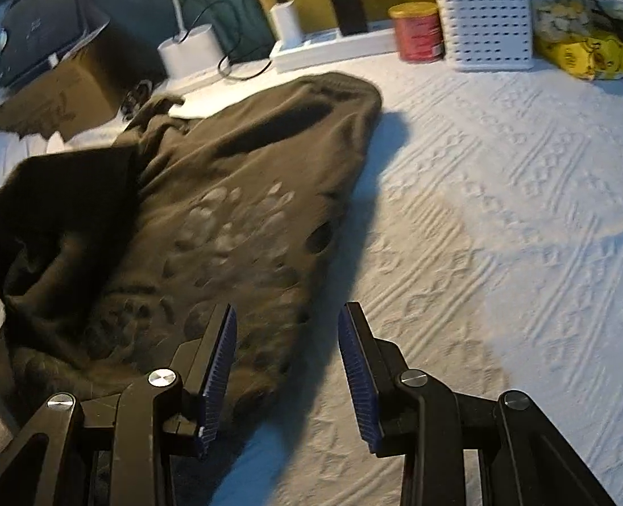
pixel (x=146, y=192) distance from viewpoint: 9.6 in
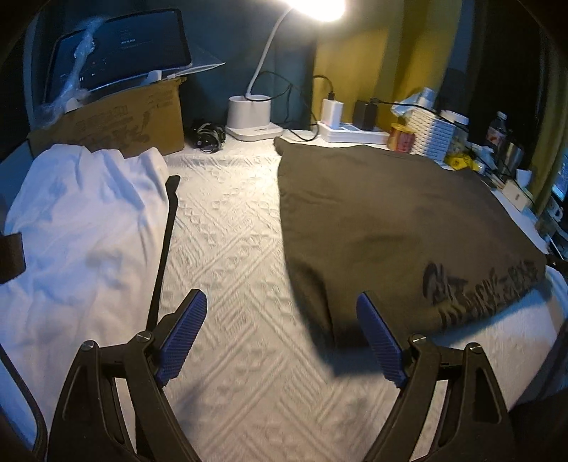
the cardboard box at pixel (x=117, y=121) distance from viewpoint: 8.5 in
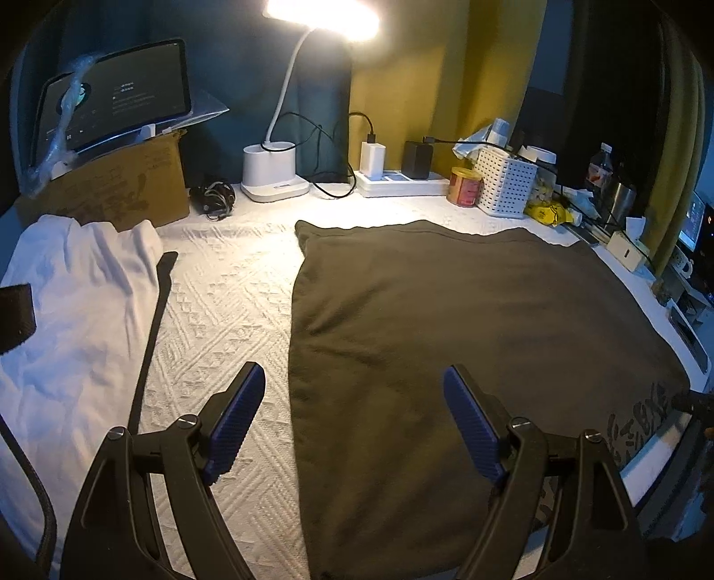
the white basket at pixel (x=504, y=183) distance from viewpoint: 15.5 in
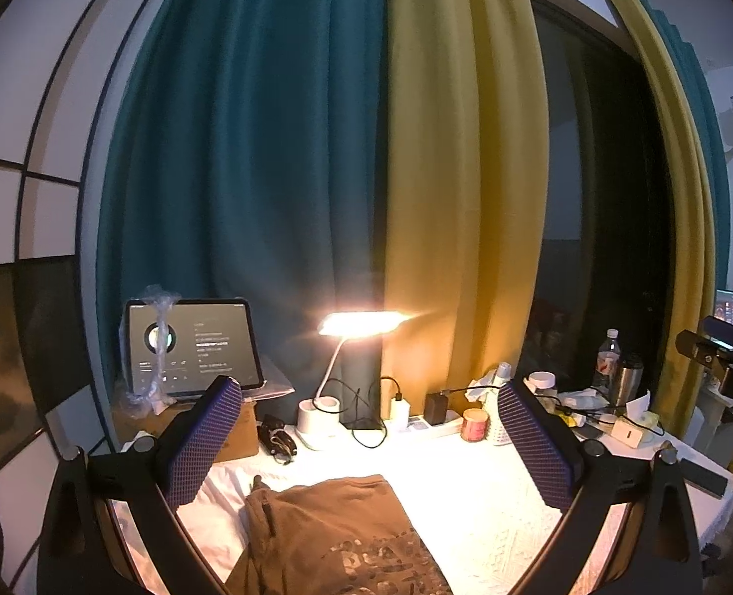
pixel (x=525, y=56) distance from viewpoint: 17.3 in
